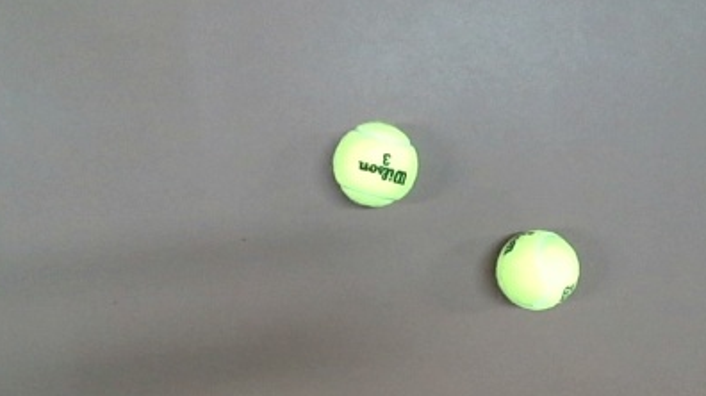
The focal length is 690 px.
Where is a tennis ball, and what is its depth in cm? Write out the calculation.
Position in the image: (373, 159)
Edge pixels: (375, 122), (375, 206)
Span in the image = 206 - 122 = 84 px
Real span ≈ 6.7 cm
Distance = focal length × real span / span in the image = 690 × 6.7 / 84 = 55.0 cm
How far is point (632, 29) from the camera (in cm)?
58.9
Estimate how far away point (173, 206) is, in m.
0.61
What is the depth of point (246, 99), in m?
0.59
